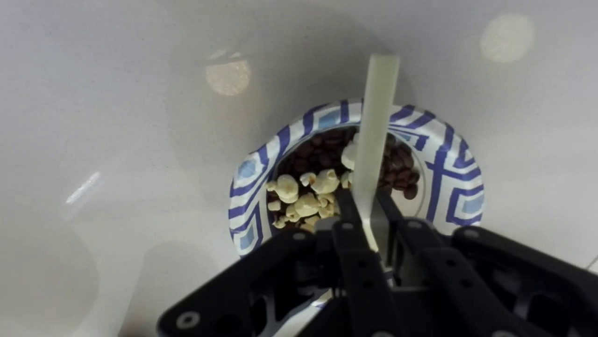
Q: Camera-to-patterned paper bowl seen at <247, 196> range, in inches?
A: About 7.4 in.
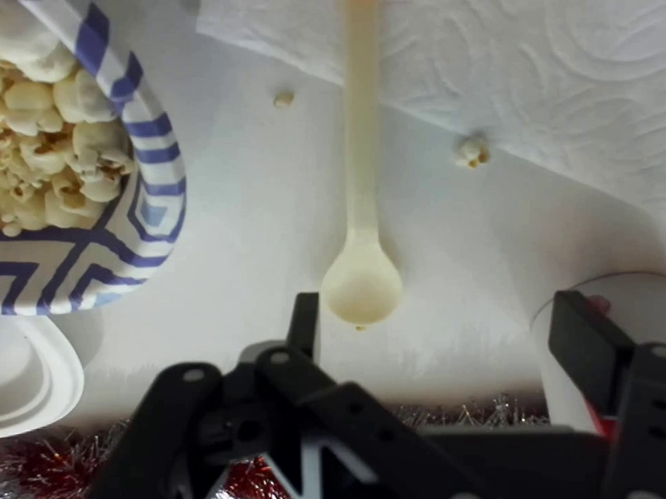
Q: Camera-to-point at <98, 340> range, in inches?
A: About 10.9 in.
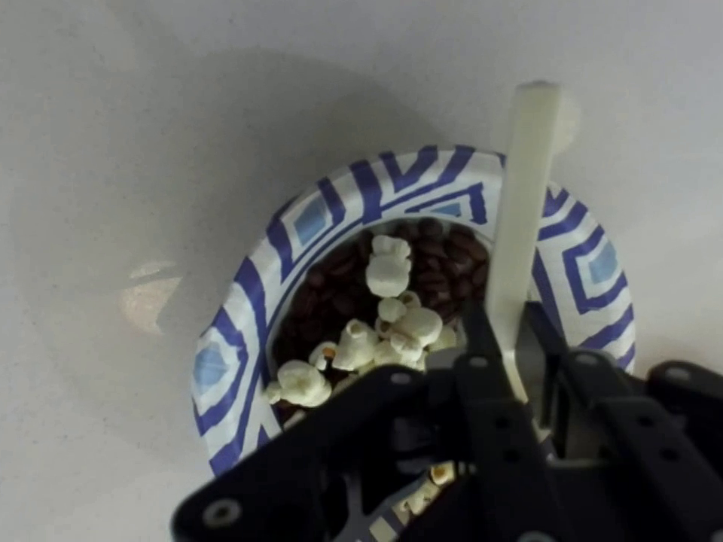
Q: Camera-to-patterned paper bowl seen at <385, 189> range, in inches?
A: About 6.3 in.
